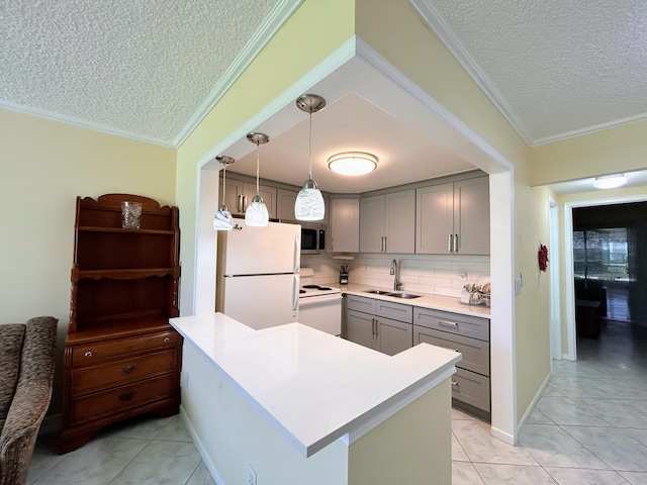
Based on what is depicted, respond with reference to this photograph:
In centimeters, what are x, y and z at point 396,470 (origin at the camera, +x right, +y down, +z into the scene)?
(26, 82, 97)

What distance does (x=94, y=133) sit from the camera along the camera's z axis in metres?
2.23

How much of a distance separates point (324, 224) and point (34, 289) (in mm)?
2902

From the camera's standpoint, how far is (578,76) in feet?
4.89

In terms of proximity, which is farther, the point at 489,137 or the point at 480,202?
the point at 480,202

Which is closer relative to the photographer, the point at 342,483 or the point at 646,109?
the point at 342,483

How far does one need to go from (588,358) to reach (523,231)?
2933 mm

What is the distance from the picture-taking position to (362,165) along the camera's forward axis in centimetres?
239

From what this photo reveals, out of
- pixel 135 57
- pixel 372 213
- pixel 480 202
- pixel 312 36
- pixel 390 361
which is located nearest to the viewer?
pixel 312 36

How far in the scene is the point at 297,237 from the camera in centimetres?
282

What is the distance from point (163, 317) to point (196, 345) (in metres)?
1.33

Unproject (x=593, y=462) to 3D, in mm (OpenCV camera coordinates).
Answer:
(1837, 1493, 1830)

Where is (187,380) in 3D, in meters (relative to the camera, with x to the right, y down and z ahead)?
(-1.06, 1.07, 2.09)

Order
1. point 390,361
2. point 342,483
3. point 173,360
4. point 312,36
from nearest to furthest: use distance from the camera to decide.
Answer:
point 342,483 → point 312,36 → point 390,361 → point 173,360

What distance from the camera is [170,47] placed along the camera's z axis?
134 cm

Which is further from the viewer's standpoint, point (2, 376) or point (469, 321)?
point (469, 321)

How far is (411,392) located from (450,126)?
120cm

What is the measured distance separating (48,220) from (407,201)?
345cm

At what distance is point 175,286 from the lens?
236 centimetres

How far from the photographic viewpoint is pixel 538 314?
8.53 ft

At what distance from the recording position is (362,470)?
84cm

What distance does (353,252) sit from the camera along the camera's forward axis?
12.9 ft

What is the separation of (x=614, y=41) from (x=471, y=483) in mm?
2479
